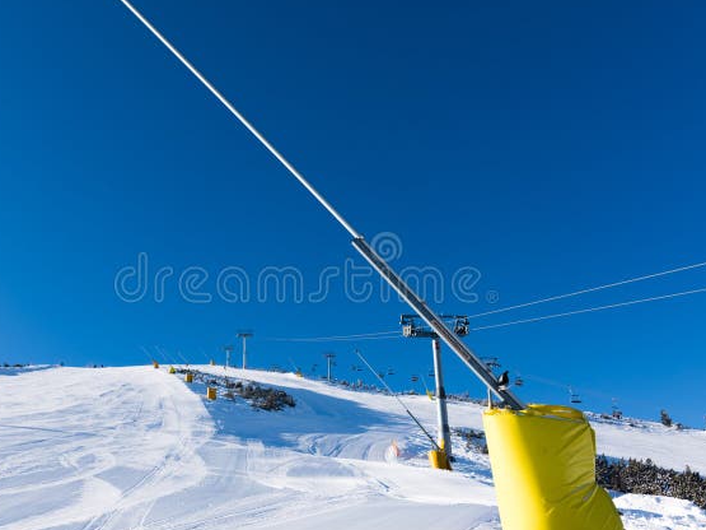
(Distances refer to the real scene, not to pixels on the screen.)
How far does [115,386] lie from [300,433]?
10.4m

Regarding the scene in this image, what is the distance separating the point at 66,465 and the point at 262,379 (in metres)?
27.6

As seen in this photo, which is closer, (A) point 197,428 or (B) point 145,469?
(B) point 145,469

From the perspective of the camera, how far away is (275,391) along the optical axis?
83.0 feet

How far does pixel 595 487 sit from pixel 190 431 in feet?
39.0

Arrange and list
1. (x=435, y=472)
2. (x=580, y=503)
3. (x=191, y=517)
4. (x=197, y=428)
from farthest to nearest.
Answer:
(x=197, y=428) → (x=435, y=472) → (x=191, y=517) → (x=580, y=503)

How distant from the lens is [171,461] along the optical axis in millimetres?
9192

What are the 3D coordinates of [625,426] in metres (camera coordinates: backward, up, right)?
(-35.11, -10.99, 18.26)

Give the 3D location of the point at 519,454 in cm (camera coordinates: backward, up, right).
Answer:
(-378, -142, 122)

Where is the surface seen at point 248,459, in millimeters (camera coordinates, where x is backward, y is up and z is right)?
(-10668, -4333, -2351)

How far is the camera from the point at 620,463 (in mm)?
17548

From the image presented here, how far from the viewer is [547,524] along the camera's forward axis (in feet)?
12.0

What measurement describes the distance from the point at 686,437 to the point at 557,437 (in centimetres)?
3453

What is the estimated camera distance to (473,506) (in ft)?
22.4

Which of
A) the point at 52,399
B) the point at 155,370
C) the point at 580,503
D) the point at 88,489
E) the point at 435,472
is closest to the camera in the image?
the point at 580,503

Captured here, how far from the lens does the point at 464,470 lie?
15305 mm

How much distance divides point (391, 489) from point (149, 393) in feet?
51.2

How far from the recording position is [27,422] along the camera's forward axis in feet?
38.8

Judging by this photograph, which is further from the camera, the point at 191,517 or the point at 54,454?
the point at 54,454

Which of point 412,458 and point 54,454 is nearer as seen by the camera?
point 54,454

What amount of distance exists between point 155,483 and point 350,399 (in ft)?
78.3

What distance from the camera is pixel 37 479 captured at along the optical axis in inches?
269

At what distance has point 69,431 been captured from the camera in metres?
11.3
